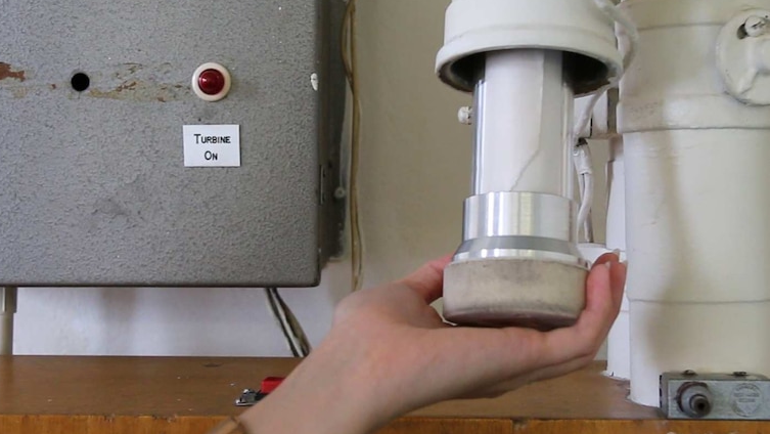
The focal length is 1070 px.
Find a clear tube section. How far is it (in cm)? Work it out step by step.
Pixel: (523, 125)
Edge pixels: (523, 191), (524, 50)
Size in pixels = √((524 - 523)² + (191 - 50)²) = 141 px
True size ≈ 8.8 cm
Distance from the camera = focal length × true size / size in pixels = 1070 × 8.8 / 141 = 66.8 cm
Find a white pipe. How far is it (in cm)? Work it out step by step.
Pixel: (618, 245)
Edge pixels: (616, 136), (620, 378)
Size in pixels = √((620 - 616)² + (378 - 136)²) = 242 px
True size ≈ 18.8 cm
Distance from the camera = focal length × true size / size in pixels = 1070 × 18.8 / 242 = 83.1 cm
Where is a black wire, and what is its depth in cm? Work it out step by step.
Pixel: (278, 318)
Edge pixels: (267, 288), (296, 356)
Size in pixels = √((296 - 267)² + (356 - 288)²) = 74 px
True size ≈ 7.4 cm
Distance from the camera = focal length × true size / size in pixels = 1070 × 7.4 / 74 = 107.0 cm
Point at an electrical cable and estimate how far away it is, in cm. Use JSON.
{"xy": [592, 102], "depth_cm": 74.4}
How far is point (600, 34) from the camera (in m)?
0.67
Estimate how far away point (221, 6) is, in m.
0.88
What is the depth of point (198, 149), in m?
0.88
